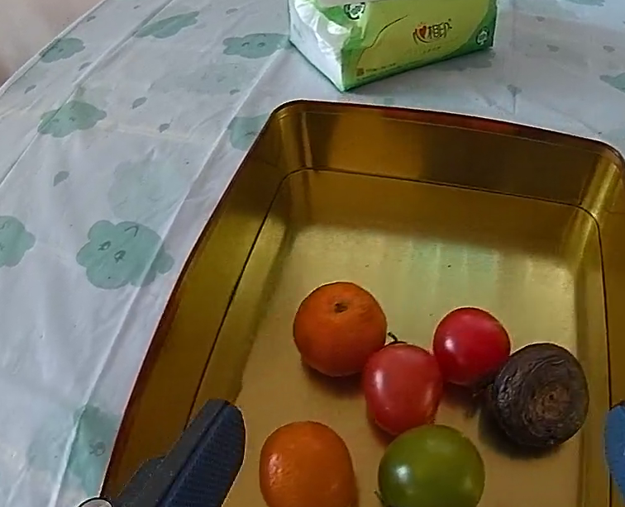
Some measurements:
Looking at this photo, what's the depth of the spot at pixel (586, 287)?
220 mm
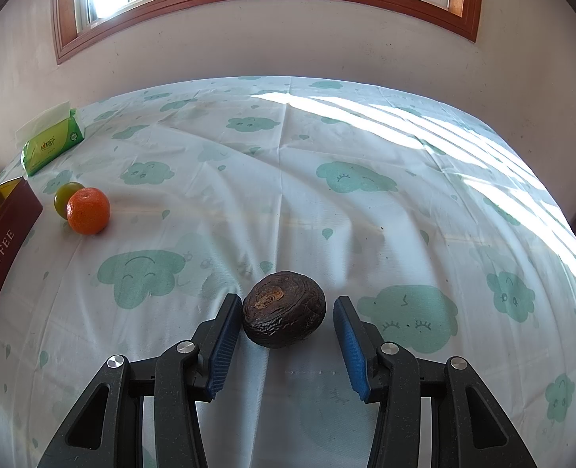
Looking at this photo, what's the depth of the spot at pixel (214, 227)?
161 mm
